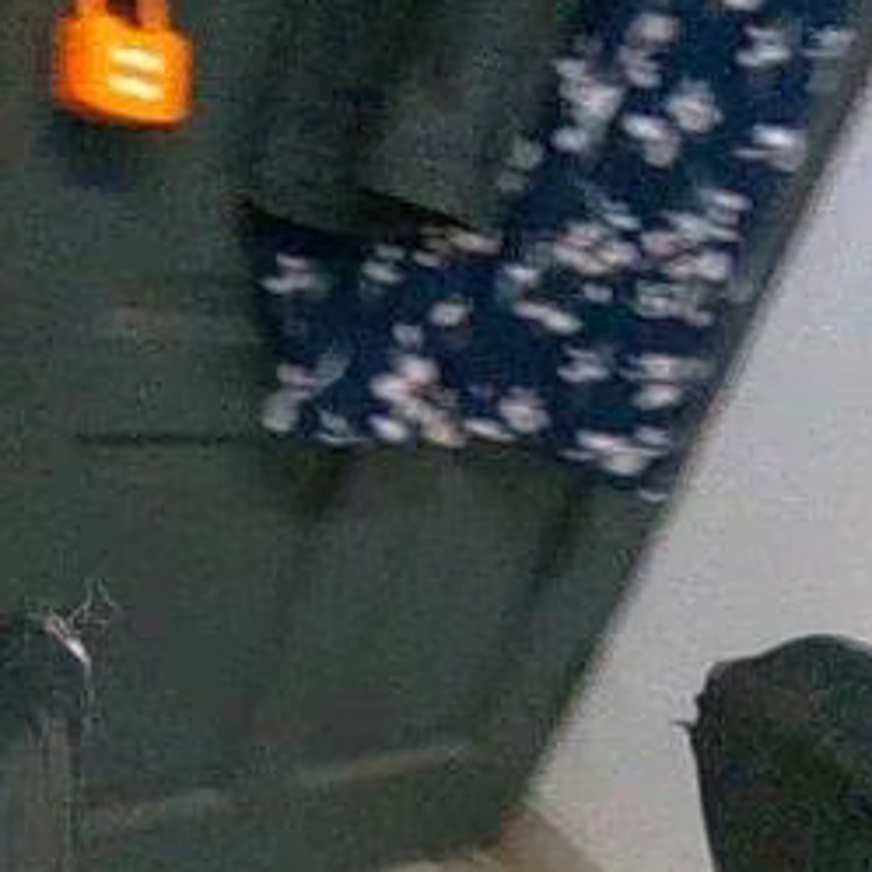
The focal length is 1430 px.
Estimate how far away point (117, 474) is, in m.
0.937
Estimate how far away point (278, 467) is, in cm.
102.3
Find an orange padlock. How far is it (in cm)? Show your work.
Pixel: (127, 50)
Endpoints: (54, 43), (187, 43)
Size in the image = 187 − 54 = 133 px
Actual size ≈ 7.0 cm
Depth = focal length × actual size ÷ size in the image = 1430 × 7.0 ÷ 133 = 75.3 cm
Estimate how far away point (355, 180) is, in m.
0.835
